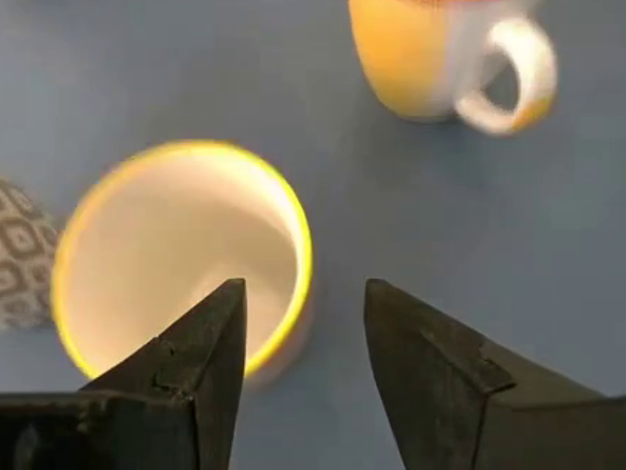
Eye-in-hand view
> If the hand sits mid-frame, which side of it, left or right, has less room to spare because of the handle?
right
> Cutting the print down the middle and keeping only the left piece, would you still have most of the handle?
no
> If the robot grabbed at the view's centre and missed the yellow-lined mug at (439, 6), which way should the next attempt move, left or right?
right
